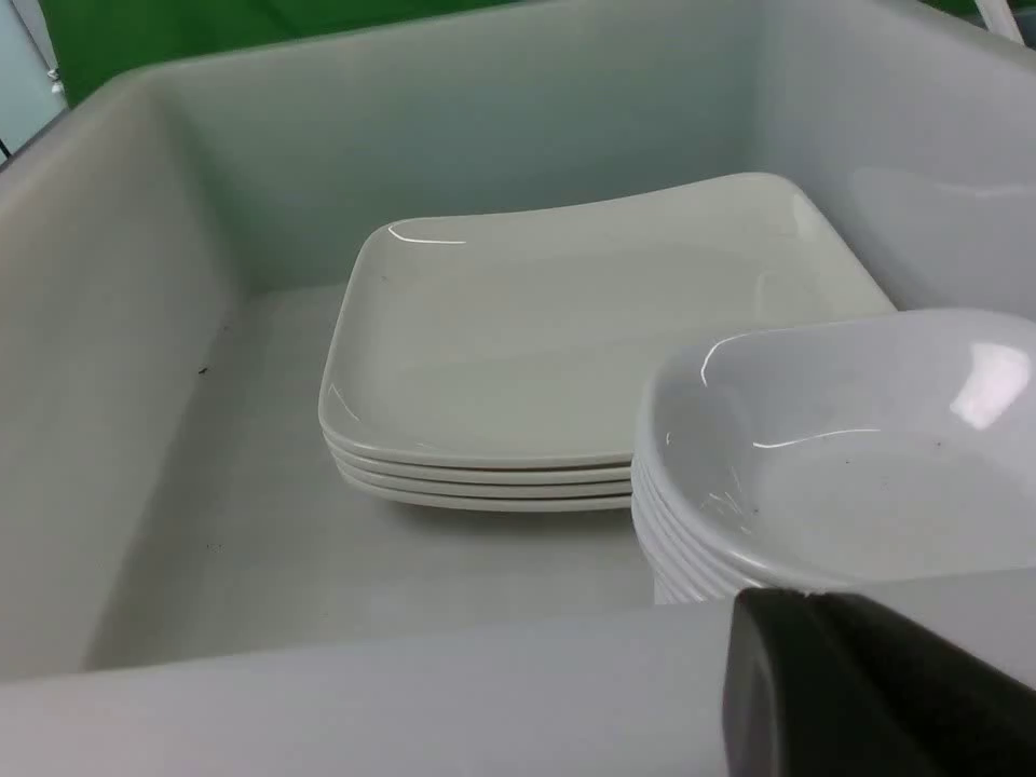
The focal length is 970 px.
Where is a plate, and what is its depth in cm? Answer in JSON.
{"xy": [519, 314], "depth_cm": 46.6}
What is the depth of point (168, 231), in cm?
52.2
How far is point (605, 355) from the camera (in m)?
0.430
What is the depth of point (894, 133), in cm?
41.8
